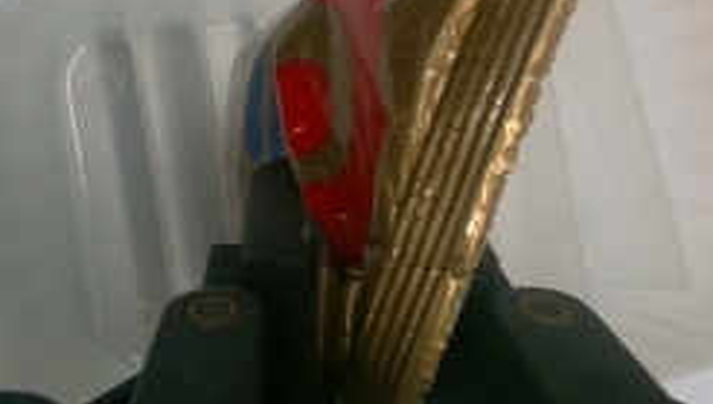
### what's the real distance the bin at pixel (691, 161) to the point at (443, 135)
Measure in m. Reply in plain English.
The distance is about 0.187 meters.

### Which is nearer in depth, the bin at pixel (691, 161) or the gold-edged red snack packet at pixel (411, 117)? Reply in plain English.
Closer: the gold-edged red snack packet

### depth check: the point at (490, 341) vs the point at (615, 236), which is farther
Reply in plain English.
It would be the point at (615, 236).

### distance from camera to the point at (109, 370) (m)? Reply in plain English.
Around 0.230 meters.

